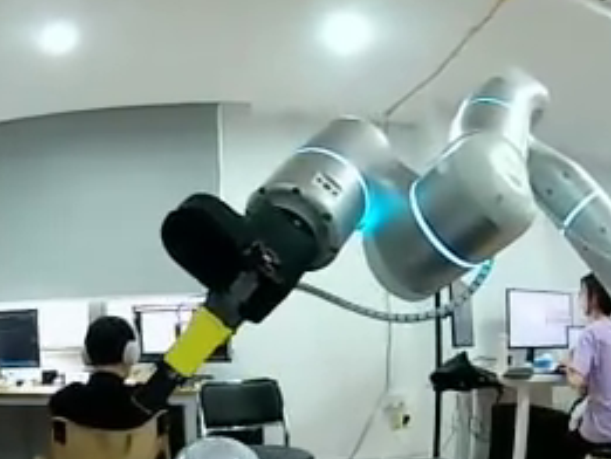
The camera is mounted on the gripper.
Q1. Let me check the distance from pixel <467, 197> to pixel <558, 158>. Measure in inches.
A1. 15.2 inches

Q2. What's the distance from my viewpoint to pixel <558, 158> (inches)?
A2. 26.9 inches

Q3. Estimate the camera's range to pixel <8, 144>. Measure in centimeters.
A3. 289.5 centimeters

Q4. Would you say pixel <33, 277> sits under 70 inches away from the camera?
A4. no

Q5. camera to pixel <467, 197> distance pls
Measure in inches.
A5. 16.0 inches

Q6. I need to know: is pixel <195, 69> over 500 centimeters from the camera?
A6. no

